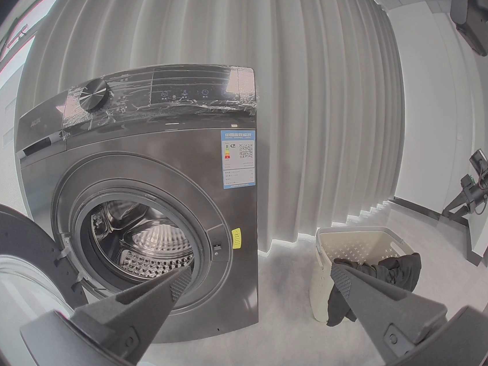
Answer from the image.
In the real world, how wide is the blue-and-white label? ~6.4 centimetres
